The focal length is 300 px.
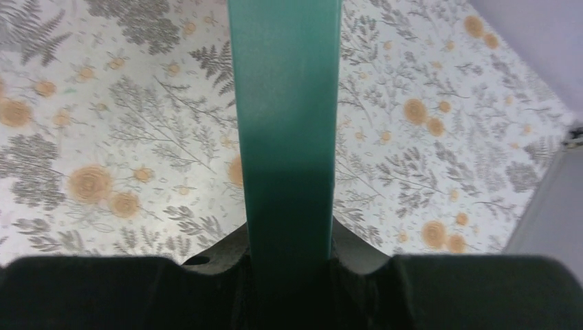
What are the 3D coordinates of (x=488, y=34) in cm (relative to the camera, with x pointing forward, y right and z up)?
(50.2, 33.2, 23.0)

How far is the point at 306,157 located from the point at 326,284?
0.04 meters

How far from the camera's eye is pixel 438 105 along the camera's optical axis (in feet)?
1.50

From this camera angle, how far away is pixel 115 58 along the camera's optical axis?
34.5 centimetres

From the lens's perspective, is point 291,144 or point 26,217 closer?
point 291,144

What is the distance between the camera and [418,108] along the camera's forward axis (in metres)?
0.45

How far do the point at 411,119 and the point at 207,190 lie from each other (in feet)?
1.00

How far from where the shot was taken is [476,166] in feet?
1.50

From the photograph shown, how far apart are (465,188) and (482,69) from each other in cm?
20.6

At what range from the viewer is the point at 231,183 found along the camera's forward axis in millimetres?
361

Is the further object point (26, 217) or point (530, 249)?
point (530, 249)

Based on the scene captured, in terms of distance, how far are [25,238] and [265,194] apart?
361mm

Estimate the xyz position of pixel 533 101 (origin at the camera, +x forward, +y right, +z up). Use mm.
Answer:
(509, 414, 116)

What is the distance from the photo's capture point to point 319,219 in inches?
2.87

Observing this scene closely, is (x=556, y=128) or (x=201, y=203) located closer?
(x=201, y=203)

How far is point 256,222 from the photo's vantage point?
0.07 metres

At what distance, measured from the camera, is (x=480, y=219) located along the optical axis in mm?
448

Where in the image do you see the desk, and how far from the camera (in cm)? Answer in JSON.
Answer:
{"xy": [104, 137], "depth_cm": 33.1}
